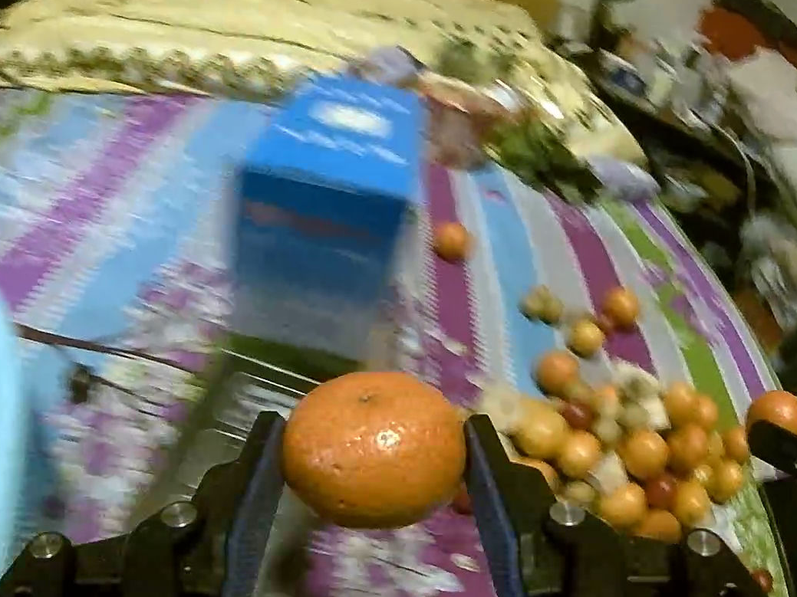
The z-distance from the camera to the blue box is 19.0cm.
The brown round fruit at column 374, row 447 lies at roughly 10.0cm from the camera.
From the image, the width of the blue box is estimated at 7.3cm.
